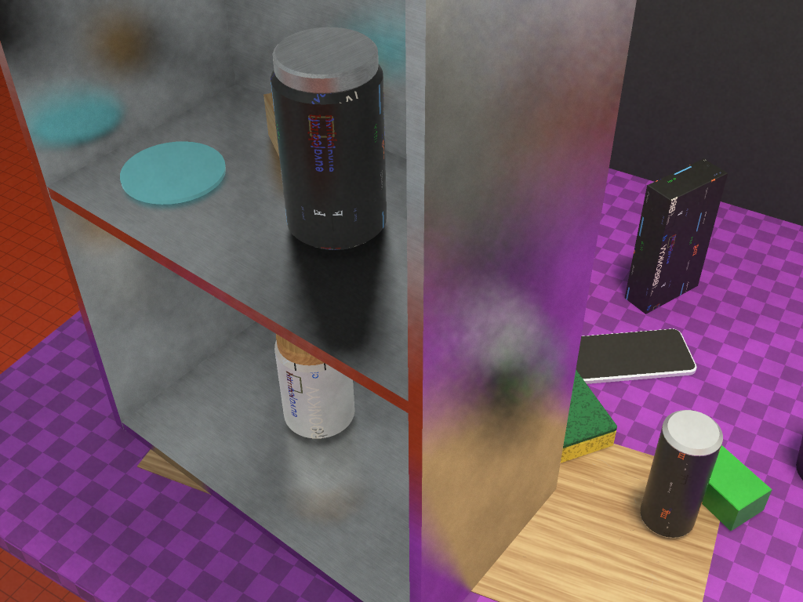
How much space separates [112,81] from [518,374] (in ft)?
1.410

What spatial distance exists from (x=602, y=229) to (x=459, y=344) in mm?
711

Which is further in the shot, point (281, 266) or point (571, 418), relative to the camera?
point (571, 418)

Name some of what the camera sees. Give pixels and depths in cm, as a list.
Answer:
- jar (331, 136): 66.7 cm
- coaster (172, 172): 81.8 cm

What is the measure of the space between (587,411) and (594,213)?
0.339 metres

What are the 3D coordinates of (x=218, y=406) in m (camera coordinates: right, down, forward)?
(-0.200, 0.115, 1.033)

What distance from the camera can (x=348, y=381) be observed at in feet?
3.169

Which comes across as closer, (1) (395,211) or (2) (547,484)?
(1) (395,211)

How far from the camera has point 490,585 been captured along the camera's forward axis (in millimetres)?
881

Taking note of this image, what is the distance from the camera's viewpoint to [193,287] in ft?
3.339

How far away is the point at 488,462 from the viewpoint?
76.4 cm

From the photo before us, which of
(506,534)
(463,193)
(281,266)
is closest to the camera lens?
(463,193)

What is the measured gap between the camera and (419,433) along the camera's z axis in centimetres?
63.7

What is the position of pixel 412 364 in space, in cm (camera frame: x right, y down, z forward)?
(0.7, 4.0, 59.8)

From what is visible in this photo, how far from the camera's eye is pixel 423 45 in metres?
0.446

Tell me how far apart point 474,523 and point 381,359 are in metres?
0.221

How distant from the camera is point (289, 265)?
2.396 feet

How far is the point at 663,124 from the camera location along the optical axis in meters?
1.301
